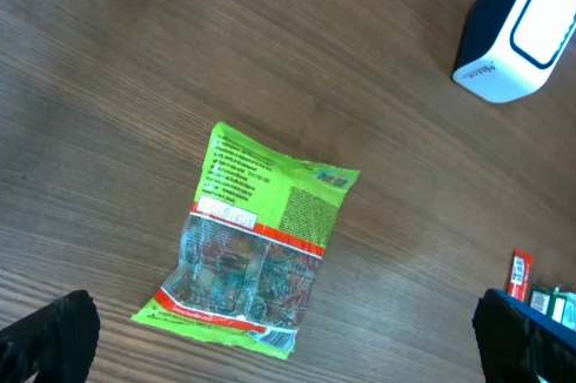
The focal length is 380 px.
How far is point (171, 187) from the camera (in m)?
0.30
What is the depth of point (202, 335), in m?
0.30
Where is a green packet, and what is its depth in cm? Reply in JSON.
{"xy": [229, 300], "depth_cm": 28.9}
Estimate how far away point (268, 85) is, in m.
0.34
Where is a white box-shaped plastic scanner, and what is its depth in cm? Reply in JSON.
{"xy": [529, 8], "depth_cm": 37.0}
